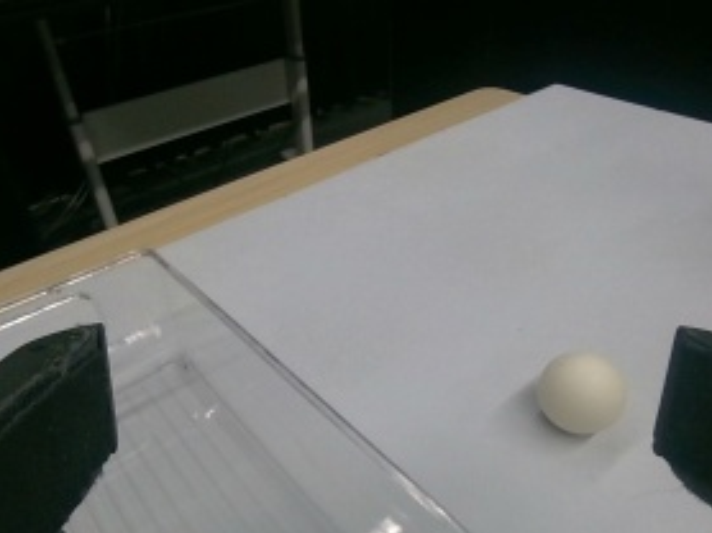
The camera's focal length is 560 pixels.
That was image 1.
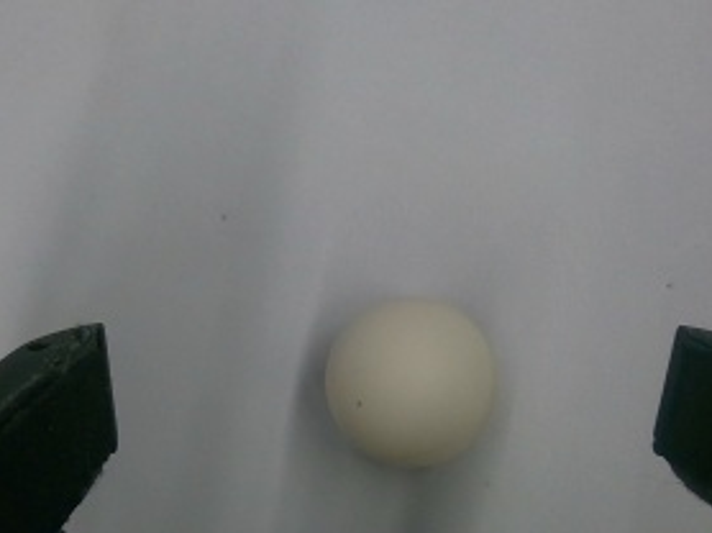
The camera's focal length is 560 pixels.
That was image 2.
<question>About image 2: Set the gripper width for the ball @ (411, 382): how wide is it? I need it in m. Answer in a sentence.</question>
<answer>A gripper closing on the ball @ (411, 382) needs an opening of about 0.040m.</answer>
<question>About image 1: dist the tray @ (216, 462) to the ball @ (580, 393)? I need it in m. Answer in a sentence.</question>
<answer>The tray @ (216, 462) and the ball @ (580, 393) are 0.181m apart.</answer>
